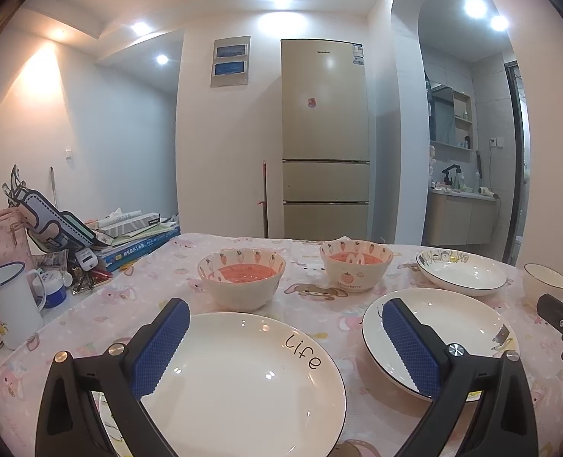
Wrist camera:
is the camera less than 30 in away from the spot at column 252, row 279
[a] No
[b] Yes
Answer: [b] Yes
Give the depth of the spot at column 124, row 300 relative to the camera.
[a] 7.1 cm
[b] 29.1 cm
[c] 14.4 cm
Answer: [b] 29.1 cm
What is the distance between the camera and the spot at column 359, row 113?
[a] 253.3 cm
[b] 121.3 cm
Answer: [b] 121.3 cm
